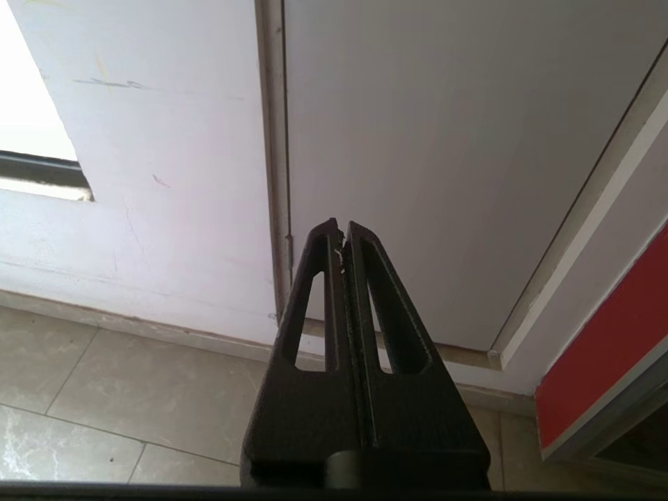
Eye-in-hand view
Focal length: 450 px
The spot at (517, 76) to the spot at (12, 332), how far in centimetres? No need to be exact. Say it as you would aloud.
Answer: One hundred forty-three centimetres
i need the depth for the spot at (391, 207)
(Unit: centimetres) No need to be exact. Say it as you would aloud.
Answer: Eighty-five centimetres
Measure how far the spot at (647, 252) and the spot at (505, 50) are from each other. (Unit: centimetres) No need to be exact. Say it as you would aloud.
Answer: Forty-one centimetres
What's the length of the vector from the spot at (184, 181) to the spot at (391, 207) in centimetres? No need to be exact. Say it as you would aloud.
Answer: Thirty-nine centimetres
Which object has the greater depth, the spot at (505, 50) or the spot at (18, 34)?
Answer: The spot at (18, 34)
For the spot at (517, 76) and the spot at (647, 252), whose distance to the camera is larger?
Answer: The spot at (647, 252)
